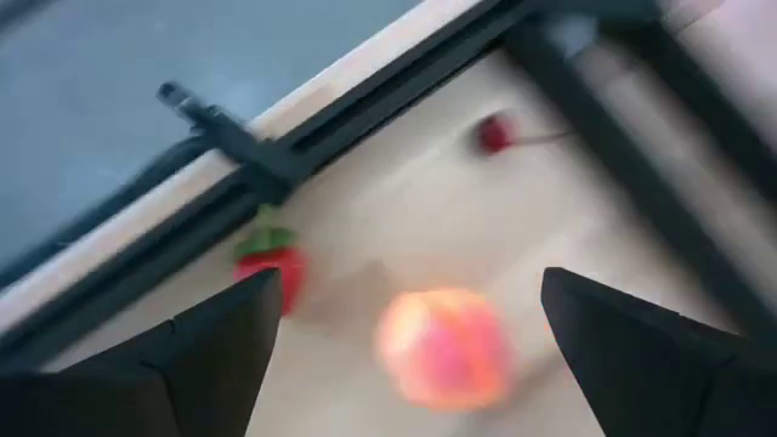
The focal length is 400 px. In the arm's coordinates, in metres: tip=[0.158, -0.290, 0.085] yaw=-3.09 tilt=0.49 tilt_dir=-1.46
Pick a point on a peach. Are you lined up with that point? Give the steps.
Peach: pixel (443, 346)
Where the gripper would land: (414, 278)
Gap right in the image ~ 0.011 m
Gap up in the image ~ -0.026 m
Image right, in the arm's axes = (cos(yaw), sin(yaw)) = (cos(-3.09), sin(-3.09)) = (-0.999, -0.052)
Image up, in the arm's axes = (-sin(yaw), cos(yaw)) = (0.052, -0.999)
Move = gap right * image right + gap up * image up = 0.011 * (-0.999, -0.052) + (-0.026) * (0.052, -0.999) = (-0.012, 0.025) m
Target = tip + move = (0.158, -0.290) + (-0.012, 0.025) = (0.146, -0.265) m
Length of the move = sqrt((-0.012)**2 + 0.025**2) = 0.028 m
Lined up (within 0.02 m)? 0.028 >= 0.02, so no
